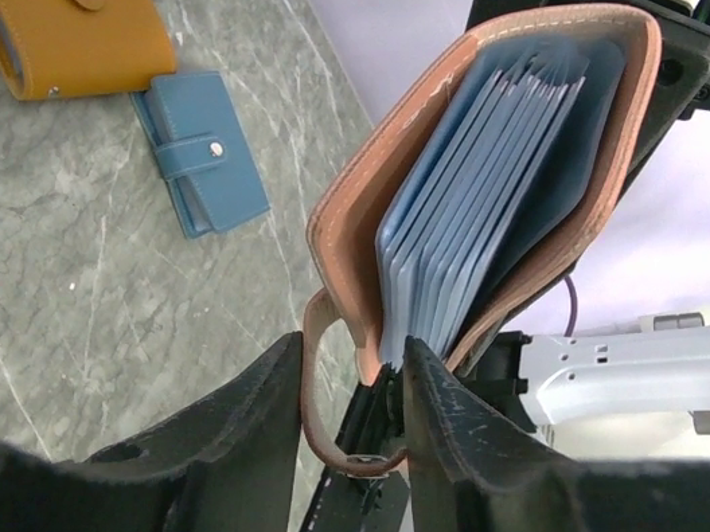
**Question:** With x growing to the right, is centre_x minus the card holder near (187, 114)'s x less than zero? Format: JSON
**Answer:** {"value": "no"}

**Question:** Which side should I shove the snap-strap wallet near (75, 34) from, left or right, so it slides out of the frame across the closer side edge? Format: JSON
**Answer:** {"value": "right"}

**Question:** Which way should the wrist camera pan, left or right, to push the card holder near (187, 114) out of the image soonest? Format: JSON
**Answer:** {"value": "right"}

